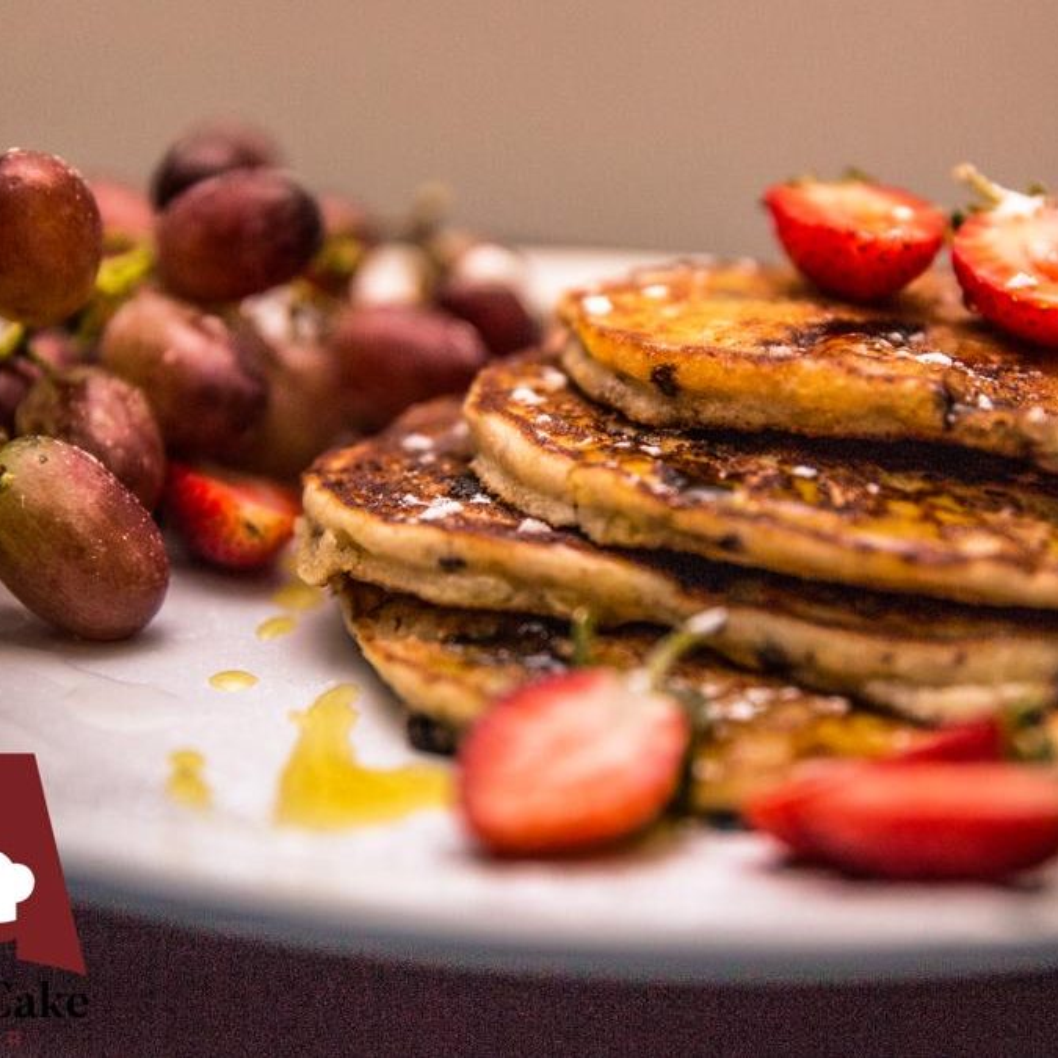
Report the depth value at the strawberry half seen at [923, 818]. (in meters)
0.21 metres
Work out which of the red grape seen at [35, 237] and the golden brown pancake seen at [826, 724] is closer to the camera.
the golden brown pancake
Is point [862, 590] nearer to the point the photo was taken from than point [739, 909]?
nope
Camera-to-point [585, 887] range? (in meters)
0.21 metres
What is the distance between the strawberry half seen at [923, 818] and point [817, 713], measured point to point? (in meters)
0.03 metres
Point [817, 713] — depth? (in meters)
0.24 metres
